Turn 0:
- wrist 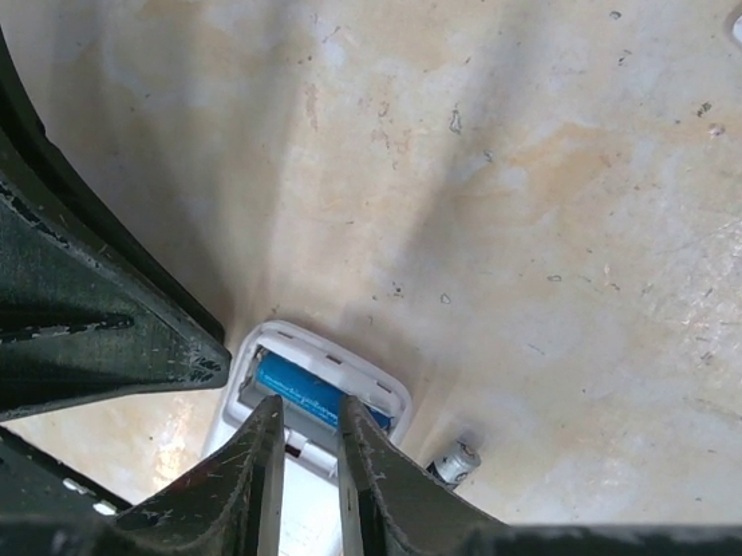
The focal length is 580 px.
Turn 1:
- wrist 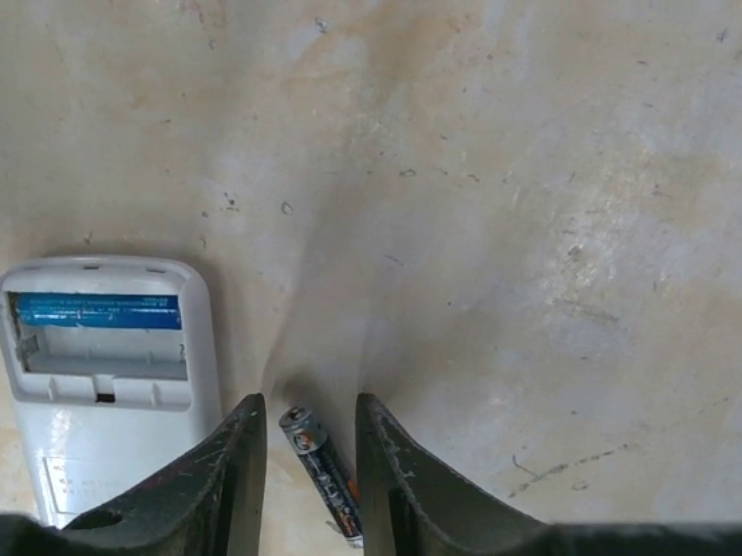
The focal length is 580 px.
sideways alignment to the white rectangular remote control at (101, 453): 5.4 centimeters to the left
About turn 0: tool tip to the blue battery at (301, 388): 1.8 centimeters
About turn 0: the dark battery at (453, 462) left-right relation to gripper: right
